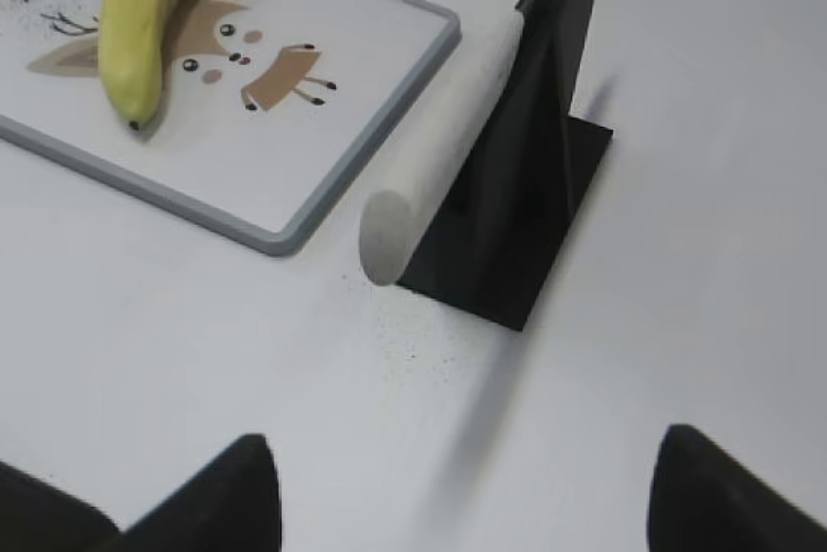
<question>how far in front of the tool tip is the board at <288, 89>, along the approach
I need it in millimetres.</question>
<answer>377 millimetres</answer>
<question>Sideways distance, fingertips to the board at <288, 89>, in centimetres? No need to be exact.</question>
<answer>10 centimetres to the left</answer>
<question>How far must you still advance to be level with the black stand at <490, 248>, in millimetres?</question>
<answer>251 millimetres</answer>
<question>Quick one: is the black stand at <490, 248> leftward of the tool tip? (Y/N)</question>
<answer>N</answer>
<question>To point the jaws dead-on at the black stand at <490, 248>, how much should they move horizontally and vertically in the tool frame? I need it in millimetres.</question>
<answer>15 millimetres to the right, 39 millimetres down</answer>
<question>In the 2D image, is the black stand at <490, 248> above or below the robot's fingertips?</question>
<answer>above</answer>
